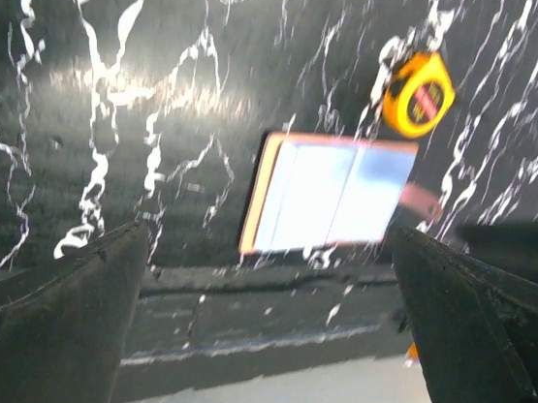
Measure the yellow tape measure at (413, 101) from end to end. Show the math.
Real size ≈ 6.3 cm
Edge pixels: (393, 129), (443, 63)
Apparent size = √((443 - 393)² + (129 - 63)²) = 83 px
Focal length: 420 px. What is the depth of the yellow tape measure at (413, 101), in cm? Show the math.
Depth = focal length · real size / apparent size = 420 · 6.3 / 83 = 31.9 cm
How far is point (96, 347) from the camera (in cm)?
11.0
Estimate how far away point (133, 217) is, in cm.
29.1
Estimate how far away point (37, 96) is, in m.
0.23
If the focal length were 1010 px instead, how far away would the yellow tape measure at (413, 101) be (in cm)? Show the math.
Depth = focal length · real size / apparent size = 1010 · 6.3 / 83 = 76.7 cm
